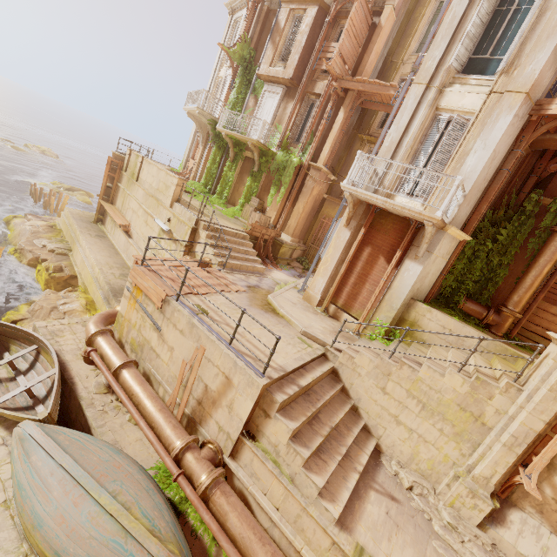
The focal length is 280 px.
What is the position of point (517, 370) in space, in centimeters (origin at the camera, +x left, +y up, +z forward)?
(-620, -238, 722)

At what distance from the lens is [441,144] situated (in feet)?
28.8

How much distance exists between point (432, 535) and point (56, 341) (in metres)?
11.1

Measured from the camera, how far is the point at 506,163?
27.4ft

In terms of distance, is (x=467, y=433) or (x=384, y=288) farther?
(x=384, y=288)

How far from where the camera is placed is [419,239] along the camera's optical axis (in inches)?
348

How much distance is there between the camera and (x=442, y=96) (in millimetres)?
8984

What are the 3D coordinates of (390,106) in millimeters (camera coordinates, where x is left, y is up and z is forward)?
(-5807, 8925, 14461)

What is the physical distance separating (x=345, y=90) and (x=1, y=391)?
61.1 ft

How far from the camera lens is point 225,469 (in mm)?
6258

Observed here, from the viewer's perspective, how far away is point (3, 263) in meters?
17.0

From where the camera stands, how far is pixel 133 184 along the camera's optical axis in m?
17.1

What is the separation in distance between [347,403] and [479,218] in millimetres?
7010

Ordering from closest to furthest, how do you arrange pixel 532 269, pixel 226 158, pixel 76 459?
pixel 76 459, pixel 532 269, pixel 226 158

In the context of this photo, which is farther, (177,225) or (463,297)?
(177,225)

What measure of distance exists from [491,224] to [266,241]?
9.99m

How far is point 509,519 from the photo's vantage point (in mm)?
5832

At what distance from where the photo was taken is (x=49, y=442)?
5.41 meters

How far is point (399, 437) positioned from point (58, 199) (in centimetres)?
3217

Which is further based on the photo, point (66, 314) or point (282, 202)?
point (282, 202)

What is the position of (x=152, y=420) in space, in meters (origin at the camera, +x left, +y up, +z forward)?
(2.89, -3.27, 6.39)

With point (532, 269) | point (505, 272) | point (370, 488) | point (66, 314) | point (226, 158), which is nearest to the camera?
point (370, 488)

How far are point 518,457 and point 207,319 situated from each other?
7.25m
